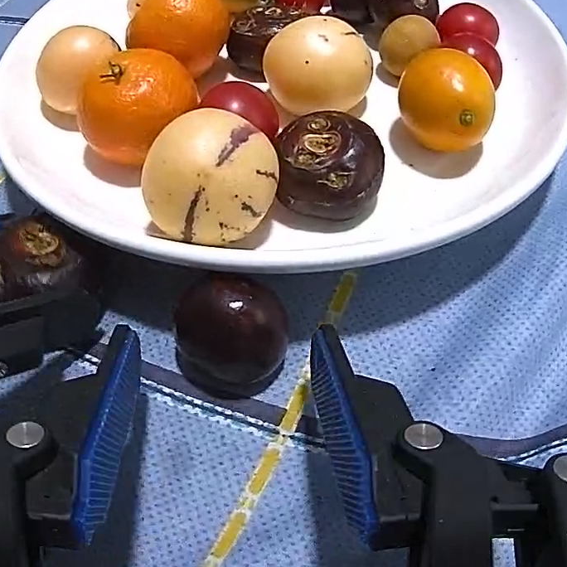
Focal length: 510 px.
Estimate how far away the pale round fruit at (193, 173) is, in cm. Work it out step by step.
True size: about 3.9 cm
Edge pixels: (142, 165), (276, 188)
Size in pixels = sqrt((276 - 142)^2 + (188 - 165)^2) = 136 px
Distance = focal length * true size / size in pixels = 510 * 3.9 / 136 = 14.6 cm
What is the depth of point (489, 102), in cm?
15.8
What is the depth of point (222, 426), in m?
0.14
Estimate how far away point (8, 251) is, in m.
0.15
